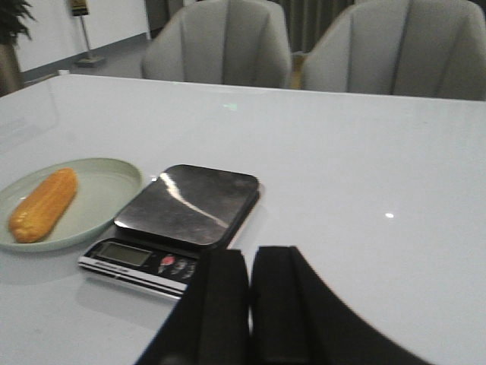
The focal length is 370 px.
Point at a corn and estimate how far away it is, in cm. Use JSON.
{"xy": [34, 217], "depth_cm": 43.4}
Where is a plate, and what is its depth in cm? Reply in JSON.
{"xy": [108, 182], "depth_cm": 54.9}
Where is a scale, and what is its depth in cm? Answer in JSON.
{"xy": [190, 212], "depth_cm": 42.6}
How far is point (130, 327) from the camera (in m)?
0.35
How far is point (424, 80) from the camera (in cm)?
102.0
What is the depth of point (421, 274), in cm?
38.3
